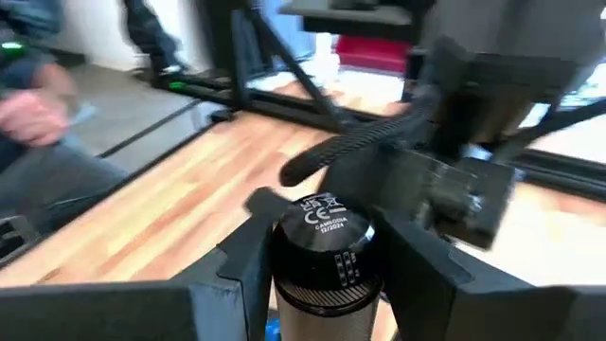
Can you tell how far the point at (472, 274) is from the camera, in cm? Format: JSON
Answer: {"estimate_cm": 6.2}
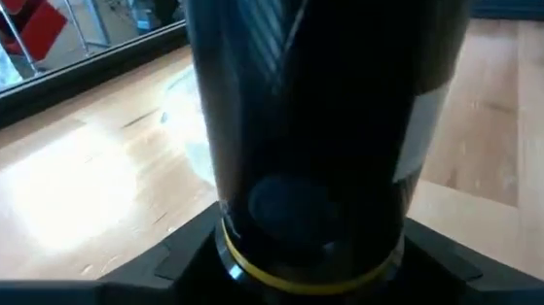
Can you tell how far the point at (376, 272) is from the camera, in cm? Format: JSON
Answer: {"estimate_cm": 7.0}
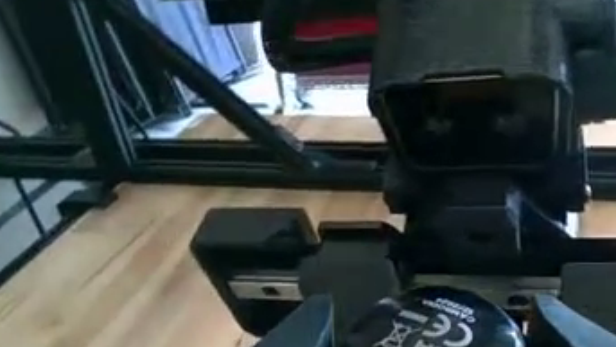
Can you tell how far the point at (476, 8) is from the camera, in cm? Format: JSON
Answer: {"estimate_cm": 14.5}
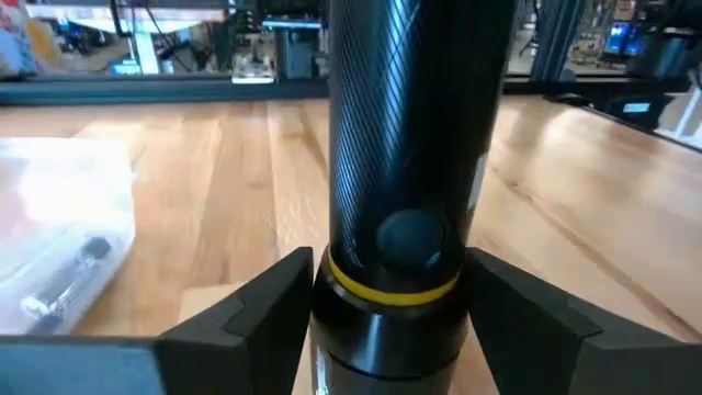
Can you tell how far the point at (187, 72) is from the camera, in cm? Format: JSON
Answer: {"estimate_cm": 48.1}
